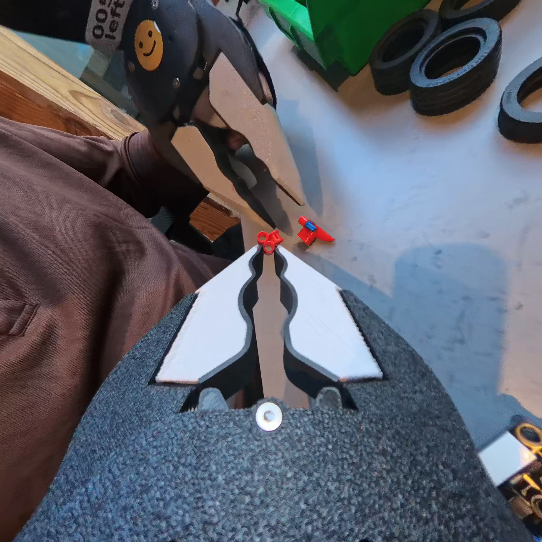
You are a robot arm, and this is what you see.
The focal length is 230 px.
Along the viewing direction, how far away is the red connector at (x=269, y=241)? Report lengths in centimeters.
Close to 14.7 centimeters.
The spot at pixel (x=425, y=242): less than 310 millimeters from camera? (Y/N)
Y.
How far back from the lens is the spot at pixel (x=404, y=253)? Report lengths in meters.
0.141 meters from the camera.
